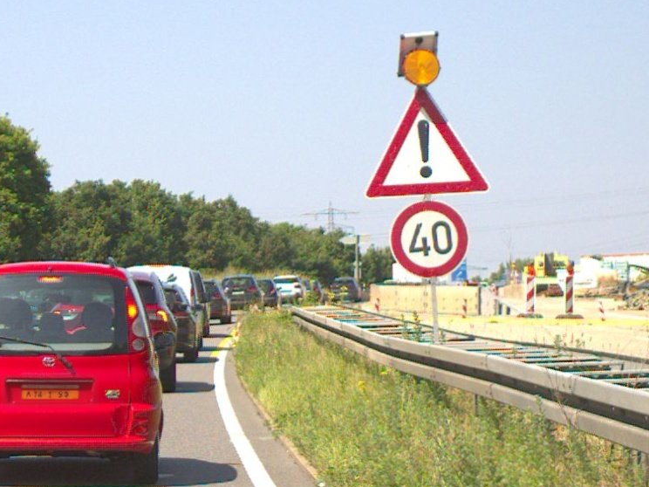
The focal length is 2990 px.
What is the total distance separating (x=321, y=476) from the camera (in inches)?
920

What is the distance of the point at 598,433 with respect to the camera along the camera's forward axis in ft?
52.5

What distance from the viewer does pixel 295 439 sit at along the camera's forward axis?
28.6 metres

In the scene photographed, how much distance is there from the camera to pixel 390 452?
20.8 meters

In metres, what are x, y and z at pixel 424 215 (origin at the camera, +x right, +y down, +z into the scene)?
(0.93, -0.26, 27.95)

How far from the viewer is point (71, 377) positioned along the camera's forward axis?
21.6 m

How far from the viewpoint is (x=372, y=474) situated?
20787 mm

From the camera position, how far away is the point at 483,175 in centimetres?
2798

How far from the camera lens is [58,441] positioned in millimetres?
21589

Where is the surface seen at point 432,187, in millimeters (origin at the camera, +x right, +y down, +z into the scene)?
(1002, -521, 27935)

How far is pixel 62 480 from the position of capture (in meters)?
22.9
